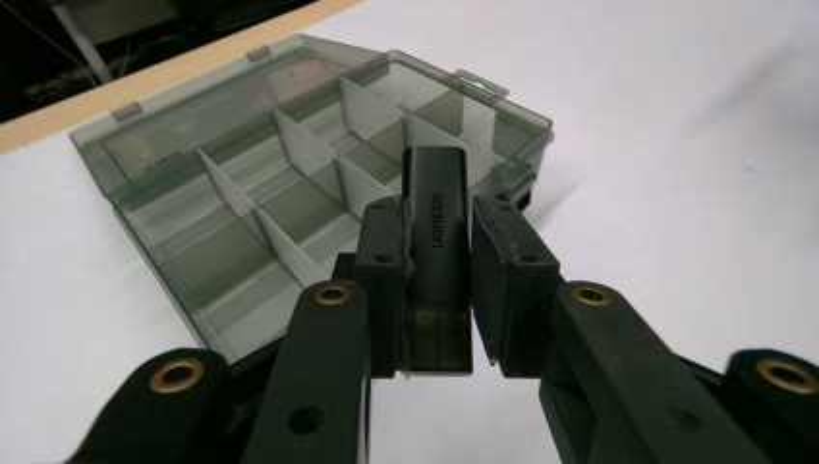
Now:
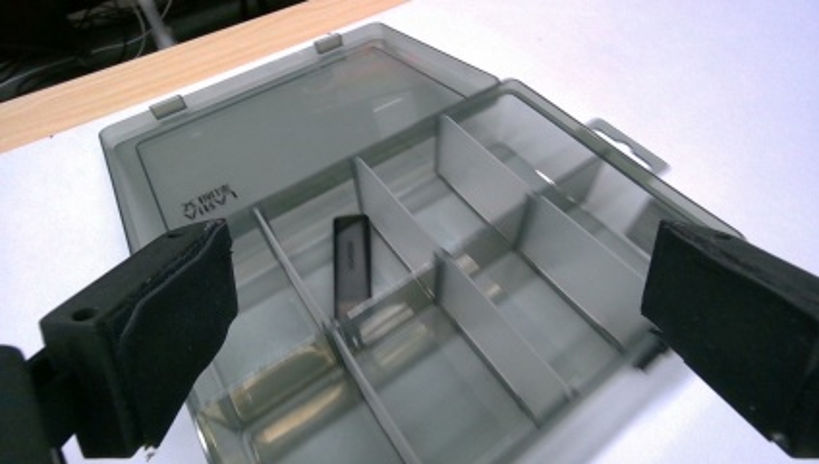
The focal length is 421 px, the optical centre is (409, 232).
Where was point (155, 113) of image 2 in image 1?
[116, 116]
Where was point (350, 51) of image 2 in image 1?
[277, 57]
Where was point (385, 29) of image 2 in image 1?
[305, 39]
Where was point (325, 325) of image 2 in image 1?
[252, 208]
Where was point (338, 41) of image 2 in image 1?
[267, 51]
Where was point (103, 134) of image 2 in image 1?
[73, 135]
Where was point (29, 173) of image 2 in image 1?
[10, 171]
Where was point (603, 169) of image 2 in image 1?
[464, 101]
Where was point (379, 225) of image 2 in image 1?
[302, 164]
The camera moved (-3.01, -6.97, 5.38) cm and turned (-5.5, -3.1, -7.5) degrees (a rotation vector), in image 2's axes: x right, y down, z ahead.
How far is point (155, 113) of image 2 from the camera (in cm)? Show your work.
Match in image 1: (116, 116)
Lens distortion: small
Corrected for the turn = (116, 116) rotated by (5.5, 3.1, 7.5) degrees = (159, 40)
Disparity in y = 40 - 113 = -73 px
Pixels from centre = 40 - 232 = -192 px
Depth = (focal length * move down - pixels from centre * move ahead) / disparity = (421 * (-6.97) - (-192) * 5.38) / (-73) = (-2934.37 - (-1032.96)) / (-73) = -1901.41 / (-73) = 26.0 cm
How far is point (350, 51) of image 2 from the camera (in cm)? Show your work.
Match in image 1: (277, 57)
Lens distortion: small
Corrected for the turn = (277, 57) rotated by (5.5, 3.1, 7.5) degrees = (323, -5)
Disparity in y = -5 - 51 = -56 px
Pixels from centre = -5 - 232 = -237 px
Depth = (focal length * move down - pixels from centre * move ahead) / disparity = (421 * (-6.97) - (-237) * 5.38) / (-56) = (-2934.37 - (-1275.06)) / (-56) = -1659.31 / (-56) = 29.6 cm
